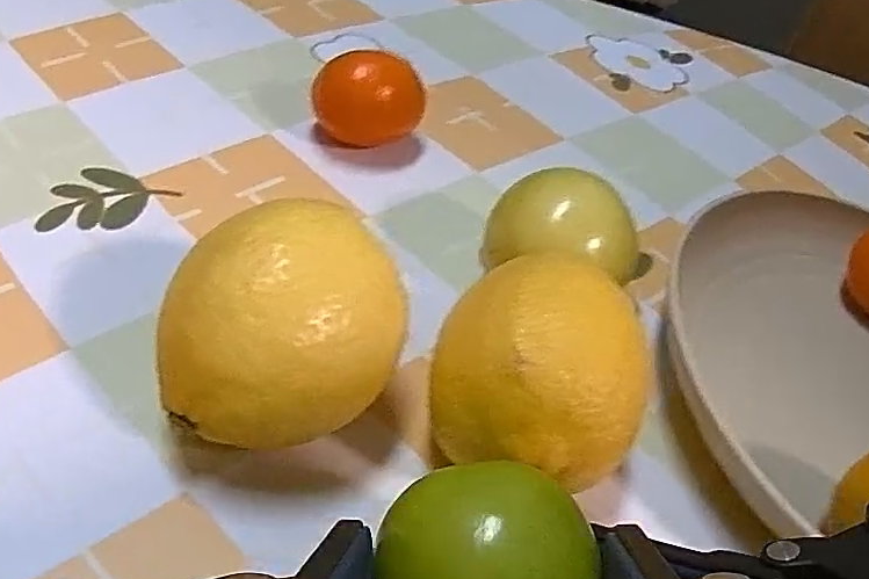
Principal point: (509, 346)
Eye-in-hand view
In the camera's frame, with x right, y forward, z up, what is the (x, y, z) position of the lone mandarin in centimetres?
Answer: (-3.9, 28.9, 8.4)
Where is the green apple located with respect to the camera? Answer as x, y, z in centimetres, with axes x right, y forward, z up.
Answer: (0.1, 14.2, -4.0)
